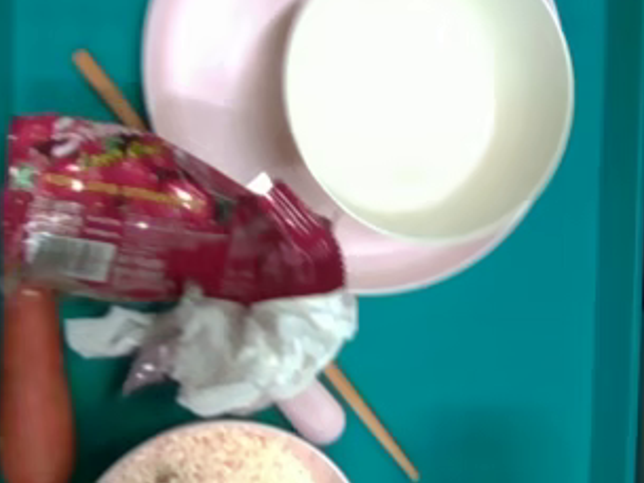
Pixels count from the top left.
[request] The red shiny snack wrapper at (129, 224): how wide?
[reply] Roughly 2.2 inches
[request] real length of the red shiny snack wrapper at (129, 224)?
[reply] Roughly 5.1 inches
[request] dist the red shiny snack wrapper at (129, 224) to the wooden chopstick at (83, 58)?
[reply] Roughly 2.9 inches
